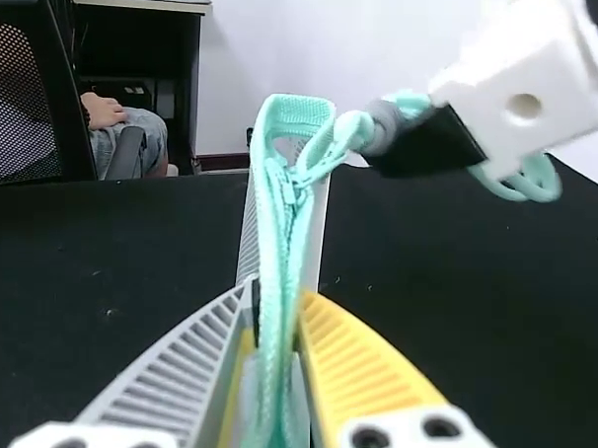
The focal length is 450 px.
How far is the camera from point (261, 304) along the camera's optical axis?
11.7 centimetres

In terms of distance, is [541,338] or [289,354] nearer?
[289,354]

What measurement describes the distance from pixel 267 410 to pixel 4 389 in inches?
11.35

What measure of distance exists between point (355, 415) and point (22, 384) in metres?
0.32

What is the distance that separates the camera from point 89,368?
332mm

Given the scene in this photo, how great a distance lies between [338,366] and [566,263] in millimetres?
504

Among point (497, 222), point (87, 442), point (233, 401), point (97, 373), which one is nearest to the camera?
point (87, 442)

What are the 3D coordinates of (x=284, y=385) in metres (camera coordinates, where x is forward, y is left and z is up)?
(0.114, 0.004, -0.041)

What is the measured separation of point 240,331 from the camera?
0.11 metres

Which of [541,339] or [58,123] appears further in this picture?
[58,123]

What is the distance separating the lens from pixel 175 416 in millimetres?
82

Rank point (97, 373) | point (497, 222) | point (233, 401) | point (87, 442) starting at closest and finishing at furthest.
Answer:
1. point (87, 442)
2. point (233, 401)
3. point (97, 373)
4. point (497, 222)

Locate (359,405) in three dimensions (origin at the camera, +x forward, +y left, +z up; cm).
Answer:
(8.7, -1.2, -3.4)

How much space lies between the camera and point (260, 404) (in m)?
0.11

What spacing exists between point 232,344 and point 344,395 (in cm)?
3.0

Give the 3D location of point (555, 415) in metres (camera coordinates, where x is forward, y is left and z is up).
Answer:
(0.352, -0.197, -0.148)

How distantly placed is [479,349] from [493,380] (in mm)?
29

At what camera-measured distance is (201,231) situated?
0.47m

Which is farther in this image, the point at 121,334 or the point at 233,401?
the point at 121,334

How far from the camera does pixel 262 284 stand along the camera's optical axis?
120 mm

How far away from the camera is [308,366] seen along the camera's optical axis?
101 mm

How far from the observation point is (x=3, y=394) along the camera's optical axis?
306mm

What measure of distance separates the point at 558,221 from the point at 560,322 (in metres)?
0.19
